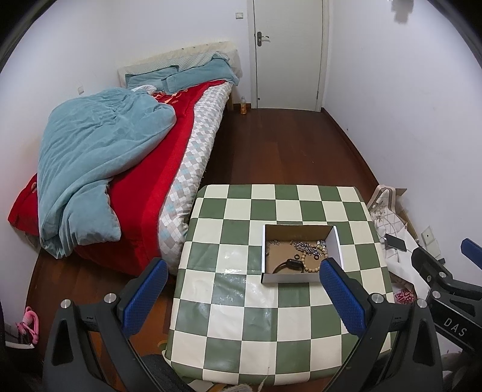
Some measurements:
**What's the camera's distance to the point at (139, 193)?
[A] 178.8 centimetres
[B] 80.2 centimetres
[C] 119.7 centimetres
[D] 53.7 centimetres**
[D] 53.7 centimetres

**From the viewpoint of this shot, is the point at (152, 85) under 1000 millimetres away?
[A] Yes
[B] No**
[B] No

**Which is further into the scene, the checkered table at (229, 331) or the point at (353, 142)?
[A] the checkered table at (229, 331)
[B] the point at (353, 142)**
[B] the point at (353, 142)

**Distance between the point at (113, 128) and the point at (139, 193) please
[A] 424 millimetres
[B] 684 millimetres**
[A] 424 millimetres

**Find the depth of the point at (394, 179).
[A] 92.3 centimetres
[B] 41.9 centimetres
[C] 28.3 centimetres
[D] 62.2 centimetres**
[A] 92.3 centimetres

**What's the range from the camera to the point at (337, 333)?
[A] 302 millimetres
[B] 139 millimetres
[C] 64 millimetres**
[A] 302 millimetres

